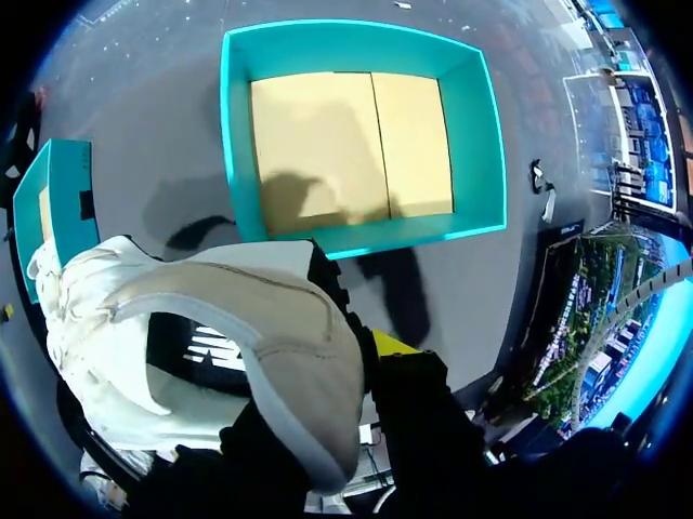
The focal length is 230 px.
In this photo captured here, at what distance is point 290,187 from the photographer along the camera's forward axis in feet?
1.123

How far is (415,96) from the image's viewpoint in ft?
1.137

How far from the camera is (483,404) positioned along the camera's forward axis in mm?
2201

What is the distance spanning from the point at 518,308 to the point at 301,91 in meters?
2.509

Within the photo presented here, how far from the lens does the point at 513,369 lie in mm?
2216

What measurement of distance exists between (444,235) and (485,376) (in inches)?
103.90

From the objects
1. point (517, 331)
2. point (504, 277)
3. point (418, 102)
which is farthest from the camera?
point (517, 331)

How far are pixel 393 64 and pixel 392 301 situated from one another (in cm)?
44.5

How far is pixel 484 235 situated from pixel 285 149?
1.492 ft

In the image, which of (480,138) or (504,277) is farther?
(504,277)

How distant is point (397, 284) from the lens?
1.453 ft

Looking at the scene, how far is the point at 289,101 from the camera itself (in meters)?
0.303

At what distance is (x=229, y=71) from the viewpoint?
168 mm

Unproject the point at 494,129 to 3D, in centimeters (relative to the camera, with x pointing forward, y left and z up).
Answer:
(26.7, -21.9, 18.4)

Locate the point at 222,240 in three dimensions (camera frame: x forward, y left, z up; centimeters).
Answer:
(34.3, 21.6, 1.4)

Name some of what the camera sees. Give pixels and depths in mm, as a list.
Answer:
- shoebox [357, 130]: 343 mm

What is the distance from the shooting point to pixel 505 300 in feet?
1.831

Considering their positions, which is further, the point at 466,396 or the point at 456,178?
the point at 466,396
